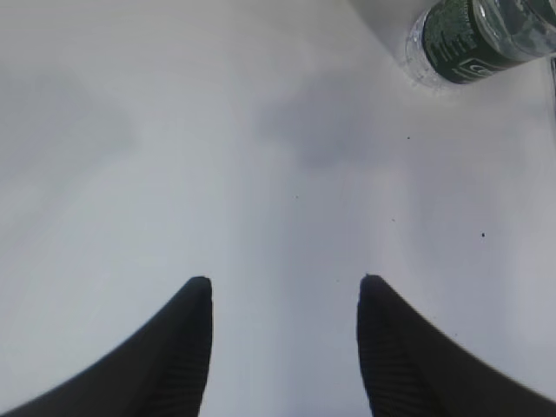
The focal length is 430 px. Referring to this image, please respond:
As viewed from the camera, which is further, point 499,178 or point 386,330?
point 499,178

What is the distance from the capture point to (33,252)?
0.901 ft

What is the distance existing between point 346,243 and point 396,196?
0.051 m

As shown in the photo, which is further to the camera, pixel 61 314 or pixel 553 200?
pixel 553 200

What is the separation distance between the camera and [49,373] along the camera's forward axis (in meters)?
0.277

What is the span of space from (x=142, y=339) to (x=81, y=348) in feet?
0.757

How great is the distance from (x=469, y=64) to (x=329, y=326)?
0.641ft

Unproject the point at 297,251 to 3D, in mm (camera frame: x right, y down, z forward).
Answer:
(14, 41, 303)

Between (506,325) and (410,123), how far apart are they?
6.77 inches

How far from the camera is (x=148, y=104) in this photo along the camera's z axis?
28.5 cm

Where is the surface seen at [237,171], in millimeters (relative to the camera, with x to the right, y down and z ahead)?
(-28, -16, 295)

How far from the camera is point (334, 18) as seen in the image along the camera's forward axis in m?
0.305

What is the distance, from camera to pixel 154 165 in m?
0.286

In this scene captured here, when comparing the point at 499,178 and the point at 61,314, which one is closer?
the point at 61,314

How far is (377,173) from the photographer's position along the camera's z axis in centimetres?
31.2

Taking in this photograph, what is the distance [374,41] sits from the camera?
31.1 cm

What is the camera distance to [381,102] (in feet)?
1.024
